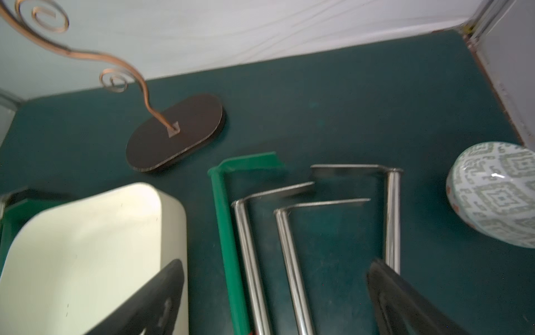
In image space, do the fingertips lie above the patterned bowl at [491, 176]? No
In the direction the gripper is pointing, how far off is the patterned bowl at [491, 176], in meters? 0.141 m
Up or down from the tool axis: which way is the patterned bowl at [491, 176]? Down
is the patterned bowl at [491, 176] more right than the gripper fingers Yes
